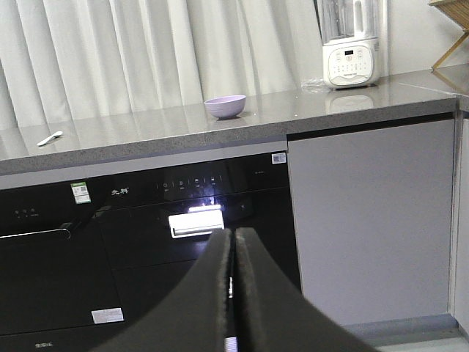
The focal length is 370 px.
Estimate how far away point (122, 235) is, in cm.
111.8
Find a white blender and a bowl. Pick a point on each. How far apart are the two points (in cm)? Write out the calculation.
White blender: at (349, 25), depth ≈ 137.0 cm
Bowl: at (227, 106), depth ≈ 109.2 cm
Difference across the image ≈ 56.5 cm
Depth difference = 137.0 − 109.2 = 27.8 cm
Straight-line distance = √(difference across the image² + depth difference²) = √(56.5² + 27.8²) = 63.0 cm
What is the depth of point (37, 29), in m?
1.52
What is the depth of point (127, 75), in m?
1.57
